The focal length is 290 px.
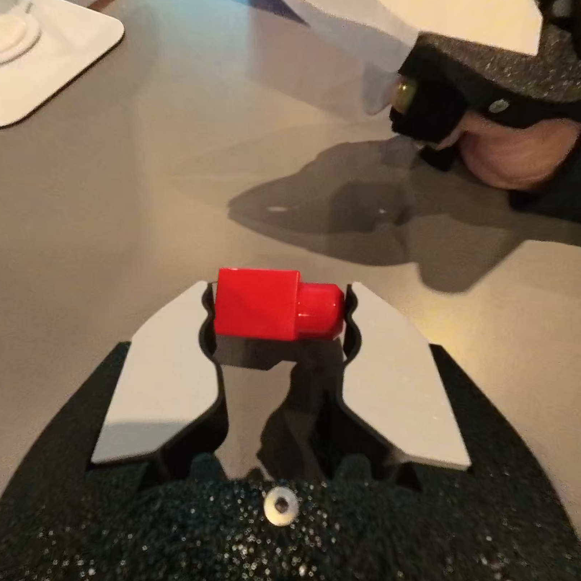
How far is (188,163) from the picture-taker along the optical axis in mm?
225

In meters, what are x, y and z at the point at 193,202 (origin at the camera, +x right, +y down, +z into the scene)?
(-0.071, -0.063, 0.210)

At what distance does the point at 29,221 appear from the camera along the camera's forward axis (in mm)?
209

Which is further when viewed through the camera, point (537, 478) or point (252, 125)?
point (252, 125)

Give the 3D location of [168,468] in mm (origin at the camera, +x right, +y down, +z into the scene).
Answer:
(-27, 39, 61)

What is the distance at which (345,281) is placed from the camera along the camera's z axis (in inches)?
7.08

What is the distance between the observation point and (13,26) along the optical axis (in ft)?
0.964

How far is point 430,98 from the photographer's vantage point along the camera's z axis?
0.120 m

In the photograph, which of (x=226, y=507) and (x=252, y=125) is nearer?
(x=226, y=507)

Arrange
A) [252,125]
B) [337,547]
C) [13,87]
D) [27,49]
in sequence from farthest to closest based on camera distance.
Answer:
[27,49] → [13,87] → [252,125] → [337,547]

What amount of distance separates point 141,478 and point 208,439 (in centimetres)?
1.7

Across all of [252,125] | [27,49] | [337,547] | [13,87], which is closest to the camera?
[337,547]

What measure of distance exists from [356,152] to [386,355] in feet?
0.593

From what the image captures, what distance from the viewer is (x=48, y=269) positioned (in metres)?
0.192

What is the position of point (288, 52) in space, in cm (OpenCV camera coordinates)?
(-0.3, -21.3, 27.2)

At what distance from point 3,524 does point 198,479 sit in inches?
1.30

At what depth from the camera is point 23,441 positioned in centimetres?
14.8

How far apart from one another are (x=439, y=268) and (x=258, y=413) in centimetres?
13.6

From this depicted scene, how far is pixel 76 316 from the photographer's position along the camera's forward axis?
0.177 meters

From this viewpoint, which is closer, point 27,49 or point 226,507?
point 226,507

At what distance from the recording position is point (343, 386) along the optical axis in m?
0.076

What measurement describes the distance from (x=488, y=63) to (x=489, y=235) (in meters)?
0.112

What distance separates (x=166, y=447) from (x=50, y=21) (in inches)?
18.05
